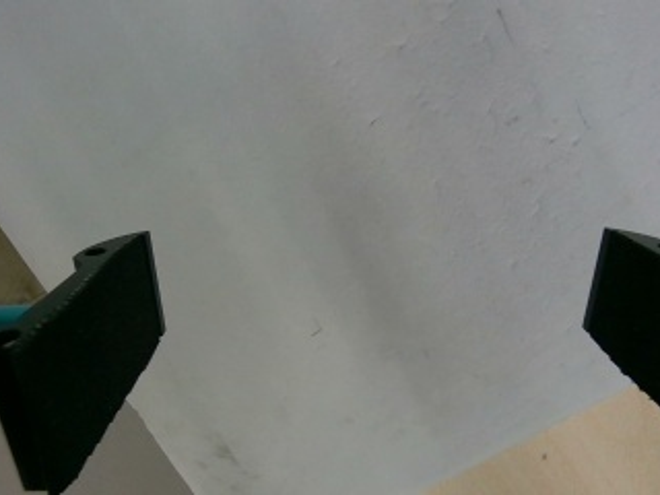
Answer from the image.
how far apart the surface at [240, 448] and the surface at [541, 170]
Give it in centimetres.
19.2 cm
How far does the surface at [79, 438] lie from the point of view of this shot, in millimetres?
71 mm
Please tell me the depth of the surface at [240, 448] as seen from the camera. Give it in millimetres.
219 mm
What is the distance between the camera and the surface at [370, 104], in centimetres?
19.2 cm
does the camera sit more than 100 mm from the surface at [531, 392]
yes
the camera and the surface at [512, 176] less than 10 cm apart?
no
